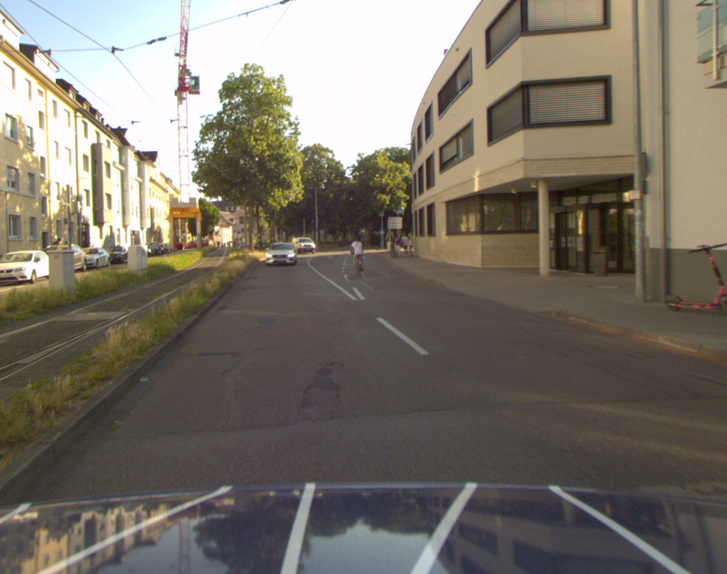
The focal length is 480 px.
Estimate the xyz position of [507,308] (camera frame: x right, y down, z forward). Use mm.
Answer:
(2916, 423, 10407)

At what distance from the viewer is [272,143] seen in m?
39.5

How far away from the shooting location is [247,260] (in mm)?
27249

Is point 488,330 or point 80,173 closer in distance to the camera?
point 488,330

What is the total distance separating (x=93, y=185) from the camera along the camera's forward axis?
136ft

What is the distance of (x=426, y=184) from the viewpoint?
104 ft

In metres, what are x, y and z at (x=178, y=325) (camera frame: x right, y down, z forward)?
(-3.53, 0.72, 8.67)

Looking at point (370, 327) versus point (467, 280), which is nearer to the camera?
point (370, 327)

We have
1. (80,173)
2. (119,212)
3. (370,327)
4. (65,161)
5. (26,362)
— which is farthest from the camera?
(119,212)

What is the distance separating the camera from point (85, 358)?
6698 mm

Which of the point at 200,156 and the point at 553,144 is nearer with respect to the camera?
the point at 553,144

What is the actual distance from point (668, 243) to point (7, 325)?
44.5 ft

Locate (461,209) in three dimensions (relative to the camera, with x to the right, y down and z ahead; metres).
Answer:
(4.73, -3.95, 24.29)

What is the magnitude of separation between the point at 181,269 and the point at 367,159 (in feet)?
167

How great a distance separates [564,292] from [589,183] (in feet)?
33.2

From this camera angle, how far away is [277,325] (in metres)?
9.53

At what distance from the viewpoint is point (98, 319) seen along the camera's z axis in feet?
33.0

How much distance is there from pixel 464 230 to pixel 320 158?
2045 inches

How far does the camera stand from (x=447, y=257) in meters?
26.7

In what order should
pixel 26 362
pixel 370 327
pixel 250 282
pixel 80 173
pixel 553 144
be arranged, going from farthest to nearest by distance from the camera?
pixel 80 173 → pixel 250 282 → pixel 553 144 → pixel 370 327 → pixel 26 362

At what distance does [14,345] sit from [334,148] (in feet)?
233

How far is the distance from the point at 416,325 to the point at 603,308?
3.83 meters

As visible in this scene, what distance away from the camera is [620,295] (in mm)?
11265
